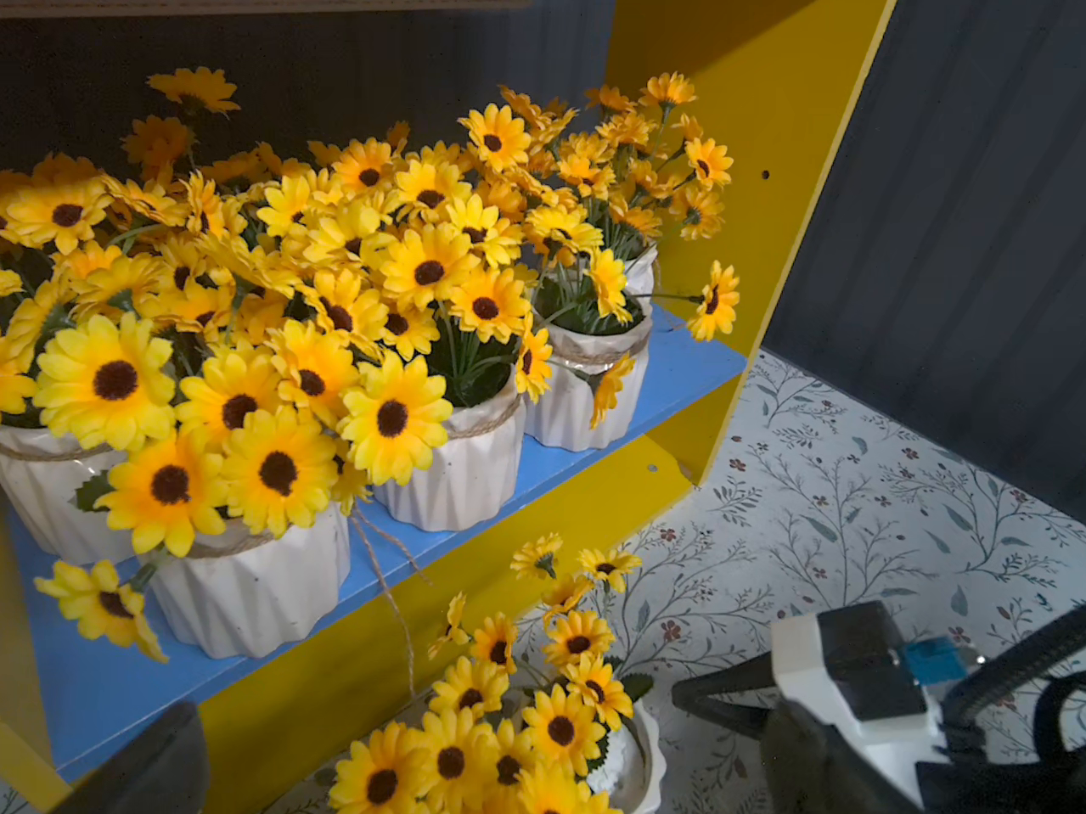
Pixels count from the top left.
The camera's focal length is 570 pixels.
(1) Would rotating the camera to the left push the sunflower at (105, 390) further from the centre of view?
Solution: No
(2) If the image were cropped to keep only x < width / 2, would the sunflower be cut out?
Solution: No
